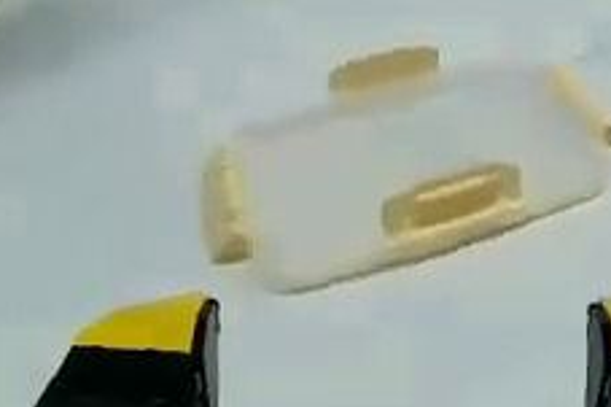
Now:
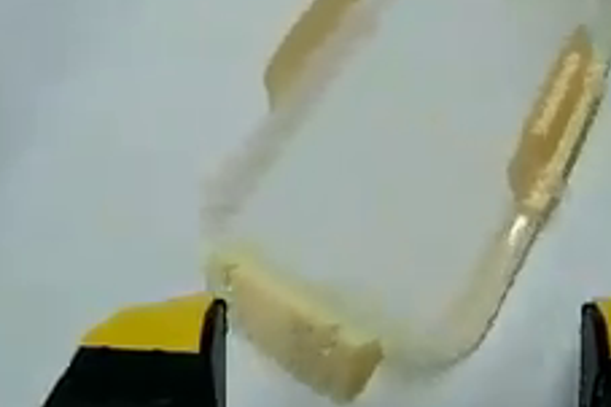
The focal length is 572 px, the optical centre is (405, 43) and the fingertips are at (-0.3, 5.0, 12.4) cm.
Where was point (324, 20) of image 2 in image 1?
[395, 67]
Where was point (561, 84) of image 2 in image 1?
[467, 183]
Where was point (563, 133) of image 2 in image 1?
[454, 217]
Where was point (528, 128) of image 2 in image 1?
[417, 191]
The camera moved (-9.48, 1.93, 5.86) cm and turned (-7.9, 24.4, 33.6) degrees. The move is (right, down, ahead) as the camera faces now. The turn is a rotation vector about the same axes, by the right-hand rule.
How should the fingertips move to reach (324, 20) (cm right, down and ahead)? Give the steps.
In image 1: (395, 67)
Lens distortion: small
Corrected for the turn = (395, 67) rotated by (7.9, -24.4, -33.6) degrees = (141, 67)
Shift in x = 141 − 324 = -183 px
Pixels from centre = 141 − 405 = -264 px
Depth = (focal length × move right − pixels from centre × move ahead) / shift = (572 × (-9.48) − (-264) × 5.86) / (-183) = (-5422.56 − (-1547.04)) / (-183) = -3875.52 / (-183) = 21.2 cm
Right of the camera = (x − centre x) × depth / focal length = (324 − 405) × 21.2 / 572 = -3.0 cm
Down from the camera = (y − centre y) × depth / focal length = (20 − 43) × 21.2 / 572 = -0.9 cm
From the fingertips = (right, down, depth) − fingertips = (-3.0, -0.9, 21.2) − (-0.3, 5.0, 12.4) = (-2.7, -5.9, 8.8) cm
Between the fingers? no
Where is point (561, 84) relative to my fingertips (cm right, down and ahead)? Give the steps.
In image 1: (467, 183)
Lens distortion: small
Corrected for the turn = (467, 183) rotated by (7.9, -24.4, -33.6) degrees = (278, 120)
Shift in x = 278 − 561 = -283 px
Pixels from centre = 278 − 405 = -127 px
Depth = (focal length × move right − pixels from centre × move ahead) / shift = (572 × (-9.48) − (-127) × 5.86) / (-283) = (-5422.56 − (-744.22)) / (-283) = -4678.34 / (-283) = 16.5 cm
Right of the camera = (x − centre x) × depth / focal length = (561 − 405) × 16.5 / 572 = 4.5 cm
Down from the camera = (y − centre y) × depth / focal length = (84 − 43) × 16.5 / 572 = 1.2 cm
From the fingertips = (right, down, depth) − fingertips = (4.5, 1.2, 16.5) − (-0.3, 5.0, 12.4) = (4.8, -3.8, 4.1) cm
Between the fingers? no
